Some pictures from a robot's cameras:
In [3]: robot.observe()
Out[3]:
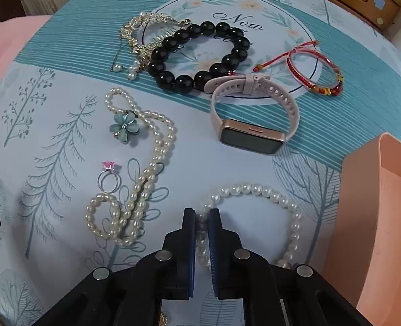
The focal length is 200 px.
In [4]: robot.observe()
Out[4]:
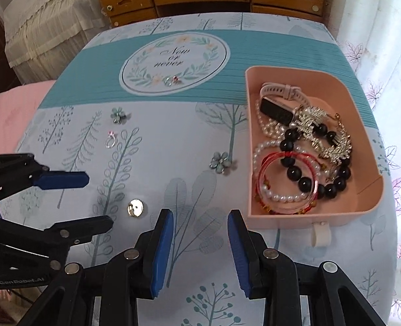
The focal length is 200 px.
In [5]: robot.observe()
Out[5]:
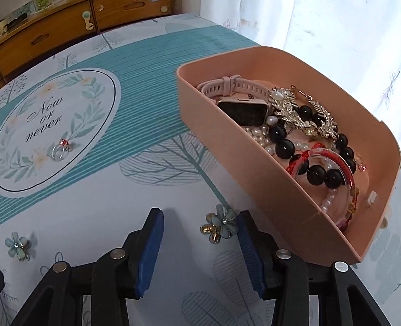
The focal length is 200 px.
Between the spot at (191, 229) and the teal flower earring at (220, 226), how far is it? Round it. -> 0.02 metres
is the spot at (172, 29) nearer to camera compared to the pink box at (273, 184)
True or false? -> false
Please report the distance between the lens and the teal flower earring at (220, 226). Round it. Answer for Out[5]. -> 0.12 metres
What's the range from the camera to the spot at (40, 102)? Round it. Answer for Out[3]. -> 0.16 metres
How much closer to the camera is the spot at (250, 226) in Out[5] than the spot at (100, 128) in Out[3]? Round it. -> 0.05 metres
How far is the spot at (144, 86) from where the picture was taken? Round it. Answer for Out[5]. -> 0.20 metres
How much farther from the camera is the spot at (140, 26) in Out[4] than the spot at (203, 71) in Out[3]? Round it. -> 0.30 metres
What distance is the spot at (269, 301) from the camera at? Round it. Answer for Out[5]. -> 0.09 metres
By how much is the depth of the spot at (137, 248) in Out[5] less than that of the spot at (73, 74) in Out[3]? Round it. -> 0.09 metres
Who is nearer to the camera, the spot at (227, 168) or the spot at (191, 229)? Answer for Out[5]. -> the spot at (191, 229)
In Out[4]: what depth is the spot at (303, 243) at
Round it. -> 0.16 metres
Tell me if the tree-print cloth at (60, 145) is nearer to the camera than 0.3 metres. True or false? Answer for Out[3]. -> true
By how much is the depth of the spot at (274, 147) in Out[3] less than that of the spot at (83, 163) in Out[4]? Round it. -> 0.12 metres
